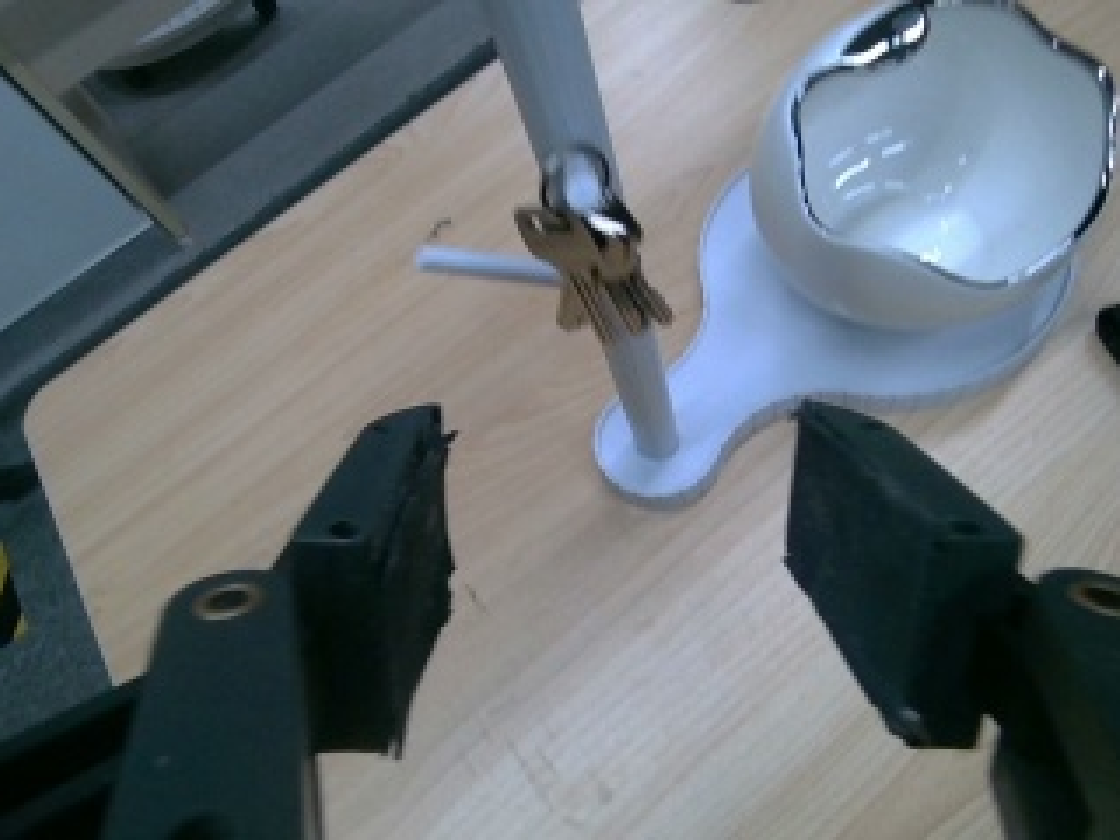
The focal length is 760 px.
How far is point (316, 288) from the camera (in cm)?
46.4
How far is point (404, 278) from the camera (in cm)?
45.0
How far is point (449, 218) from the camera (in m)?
0.464
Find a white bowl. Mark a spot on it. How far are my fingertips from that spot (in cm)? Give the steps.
Where the fingertips would meet: pixel (607, 470), depth: about 11.4 cm
White bowl: pixel (932, 169), depth: about 36.2 cm
Ahead = object depth - fingertip depth = 36.2 - 11.4 = 24.8 cm
Right of the fingertips: about 17.7 cm
Down from the fingertips: about -12.8 cm
Total distance = sqrt(ahead^2 + right^2 + down^2) = sqrt(24.8^2 + 17.7^2 + (-12.8)^2) = 33.0 cm
